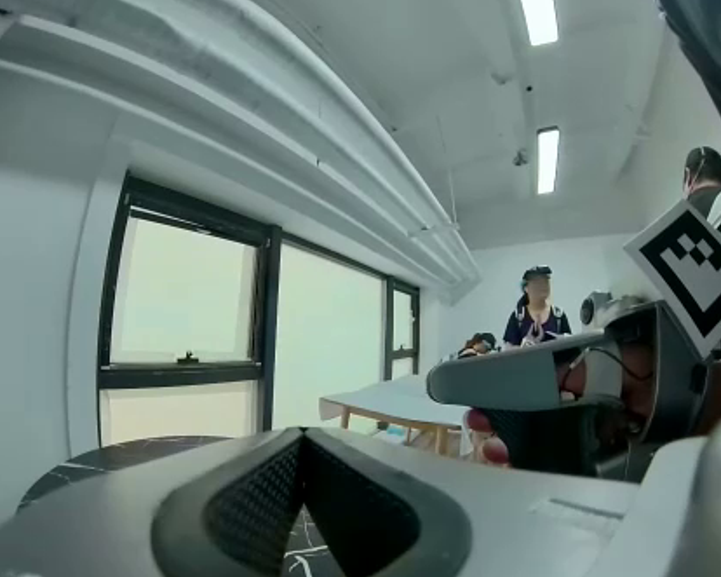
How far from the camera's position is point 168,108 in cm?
76.7

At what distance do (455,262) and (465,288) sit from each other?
97.9 cm

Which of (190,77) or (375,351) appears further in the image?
(375,351)

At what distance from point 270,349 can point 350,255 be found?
44.99 inches

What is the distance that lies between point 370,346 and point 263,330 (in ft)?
4.701

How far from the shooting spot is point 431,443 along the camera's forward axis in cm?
253.8

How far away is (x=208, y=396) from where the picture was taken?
3.812 ft

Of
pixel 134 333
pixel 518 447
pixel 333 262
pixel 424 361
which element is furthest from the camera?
pixel 424 361

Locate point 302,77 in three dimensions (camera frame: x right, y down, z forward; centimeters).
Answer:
(-17.4, -77.2, 79.6)

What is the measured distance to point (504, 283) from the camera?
3.959 meters

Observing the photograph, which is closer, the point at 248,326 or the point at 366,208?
the point at 248,326

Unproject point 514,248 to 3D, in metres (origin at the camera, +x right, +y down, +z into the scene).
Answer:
(2.425, -0.626, 3.986)

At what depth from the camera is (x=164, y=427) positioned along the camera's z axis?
93.8cm

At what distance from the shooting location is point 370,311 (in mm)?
2725

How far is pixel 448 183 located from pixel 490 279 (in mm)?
1596

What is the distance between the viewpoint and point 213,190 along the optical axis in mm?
1108

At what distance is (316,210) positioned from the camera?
1.546m

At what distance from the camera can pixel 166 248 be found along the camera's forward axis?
3.440 ft

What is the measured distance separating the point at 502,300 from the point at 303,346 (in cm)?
328.7

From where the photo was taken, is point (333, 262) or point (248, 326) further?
point (333, 262)

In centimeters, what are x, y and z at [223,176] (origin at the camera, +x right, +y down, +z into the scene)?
(-58.3, -50.6, 100.4)

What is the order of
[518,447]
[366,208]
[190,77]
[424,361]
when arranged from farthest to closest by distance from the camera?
[424,361]
[366,208]
[190,77]
[518,447]

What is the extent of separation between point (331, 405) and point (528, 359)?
152.2 cm
